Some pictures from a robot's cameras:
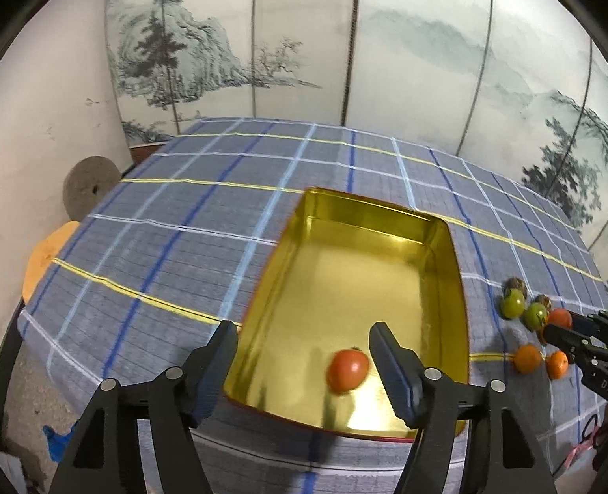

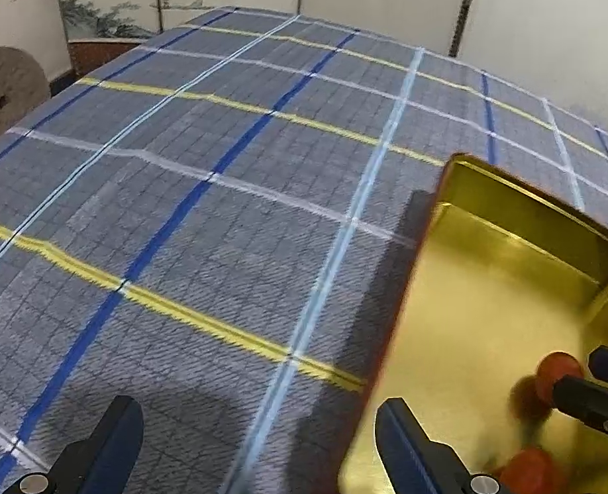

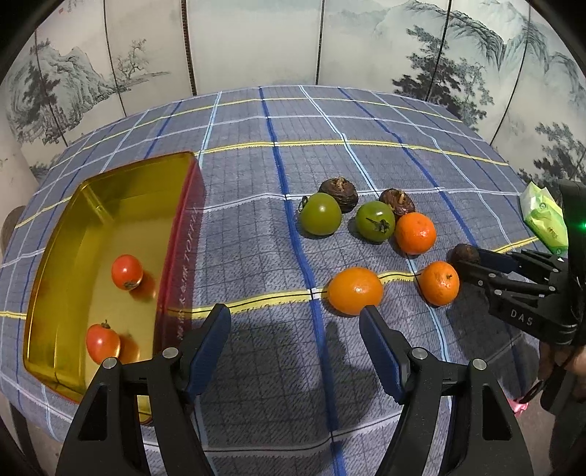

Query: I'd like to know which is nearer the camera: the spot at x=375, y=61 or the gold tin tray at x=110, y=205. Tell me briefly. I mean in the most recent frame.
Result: That's the gold tin tray at x=110, y=205.
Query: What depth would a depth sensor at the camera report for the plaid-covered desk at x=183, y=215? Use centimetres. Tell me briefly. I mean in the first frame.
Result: The plaid-covered desk at x=183, y=215 sits about 31.0 centimeters away.
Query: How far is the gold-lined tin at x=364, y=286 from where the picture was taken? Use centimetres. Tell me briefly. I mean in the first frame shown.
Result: Depth: 24.4 centimeters.
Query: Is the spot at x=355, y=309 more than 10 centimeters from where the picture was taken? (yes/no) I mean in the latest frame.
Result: Yes
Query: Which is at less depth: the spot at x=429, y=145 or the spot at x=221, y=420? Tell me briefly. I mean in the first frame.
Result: The spot at x=221, y=420 is the nearer one.
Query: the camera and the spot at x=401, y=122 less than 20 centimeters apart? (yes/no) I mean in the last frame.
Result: No
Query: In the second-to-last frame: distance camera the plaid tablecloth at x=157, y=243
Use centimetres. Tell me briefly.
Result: Its depth is about 23.9 centimeters.
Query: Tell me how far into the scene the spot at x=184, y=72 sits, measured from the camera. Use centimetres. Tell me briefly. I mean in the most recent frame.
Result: I'd estimate 59.8 centimeters.
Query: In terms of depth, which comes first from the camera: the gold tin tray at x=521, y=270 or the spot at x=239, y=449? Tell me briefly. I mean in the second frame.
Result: The spot at x=239, y=449 sits closer.
